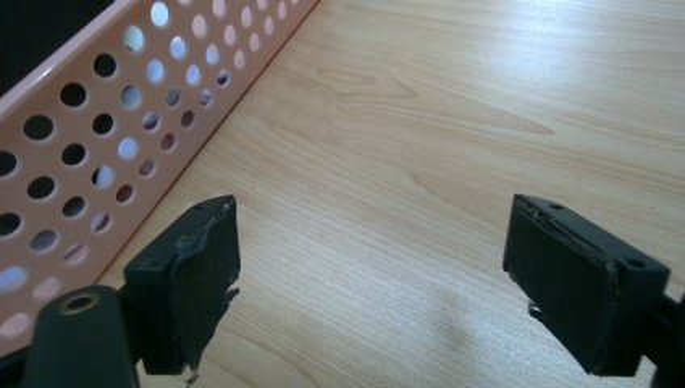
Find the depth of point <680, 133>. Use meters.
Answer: 0.170 m
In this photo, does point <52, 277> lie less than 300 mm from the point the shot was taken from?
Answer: yes
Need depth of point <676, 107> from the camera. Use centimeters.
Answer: 17.7 cm
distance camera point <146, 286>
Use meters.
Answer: 0.063 m
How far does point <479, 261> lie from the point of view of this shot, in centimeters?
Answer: 14.9 cm
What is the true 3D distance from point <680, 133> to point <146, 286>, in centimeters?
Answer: 23.1 cm
